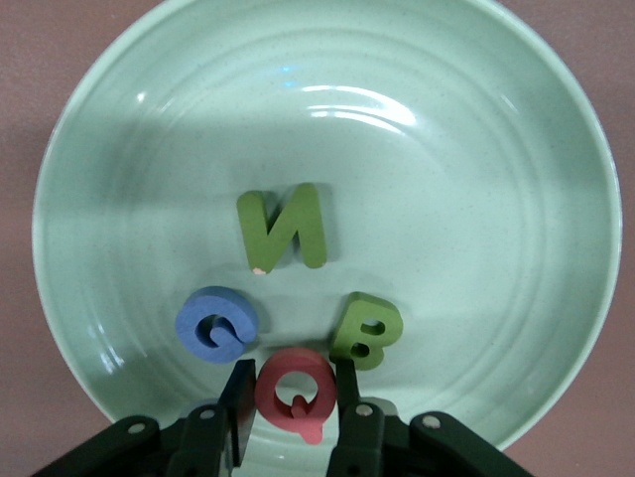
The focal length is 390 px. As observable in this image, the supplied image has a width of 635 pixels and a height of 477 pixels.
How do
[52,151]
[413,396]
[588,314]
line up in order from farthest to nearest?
[413,396] → [588,314] → [52,151]

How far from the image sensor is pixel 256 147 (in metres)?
0.14

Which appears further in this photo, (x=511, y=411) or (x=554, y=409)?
(x=554, y=409)

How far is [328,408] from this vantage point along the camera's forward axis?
0.15 m

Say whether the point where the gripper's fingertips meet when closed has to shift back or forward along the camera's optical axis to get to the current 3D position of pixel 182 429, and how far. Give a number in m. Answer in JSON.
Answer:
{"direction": "back", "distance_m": 0.048}

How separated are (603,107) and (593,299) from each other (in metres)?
0.07

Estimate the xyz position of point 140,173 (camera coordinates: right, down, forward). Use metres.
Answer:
(-0.063, -0.023, 0.135)

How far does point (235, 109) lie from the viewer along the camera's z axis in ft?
0.43

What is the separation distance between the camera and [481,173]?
139mm

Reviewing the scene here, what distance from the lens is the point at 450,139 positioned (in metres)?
0.14

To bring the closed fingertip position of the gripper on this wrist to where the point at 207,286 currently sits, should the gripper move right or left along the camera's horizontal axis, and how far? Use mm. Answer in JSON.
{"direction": "left", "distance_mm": 34}

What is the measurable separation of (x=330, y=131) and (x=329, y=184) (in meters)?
0.02

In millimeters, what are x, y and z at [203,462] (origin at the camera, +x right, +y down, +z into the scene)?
(-27, 51, 88)

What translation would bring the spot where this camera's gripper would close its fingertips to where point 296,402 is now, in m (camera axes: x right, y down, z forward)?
(0.002, 0.002, -0.018)

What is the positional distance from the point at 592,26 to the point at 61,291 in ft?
0.67

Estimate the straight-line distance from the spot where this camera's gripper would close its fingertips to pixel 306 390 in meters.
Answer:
0.009

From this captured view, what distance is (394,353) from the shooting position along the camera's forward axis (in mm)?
164

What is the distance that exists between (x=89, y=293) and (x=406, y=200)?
0.12 metres

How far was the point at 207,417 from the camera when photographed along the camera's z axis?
114mm

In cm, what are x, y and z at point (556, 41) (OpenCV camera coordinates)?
(8.2, -6.9, 13.2)

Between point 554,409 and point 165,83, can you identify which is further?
point 554,409

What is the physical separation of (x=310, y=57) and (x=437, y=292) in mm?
100

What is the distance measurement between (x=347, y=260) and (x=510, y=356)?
7.7cm

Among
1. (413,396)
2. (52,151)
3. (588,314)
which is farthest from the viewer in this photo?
(413,396)

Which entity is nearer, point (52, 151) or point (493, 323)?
point (52, 151)

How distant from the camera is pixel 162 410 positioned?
6.16 inches

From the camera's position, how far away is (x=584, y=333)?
138mm
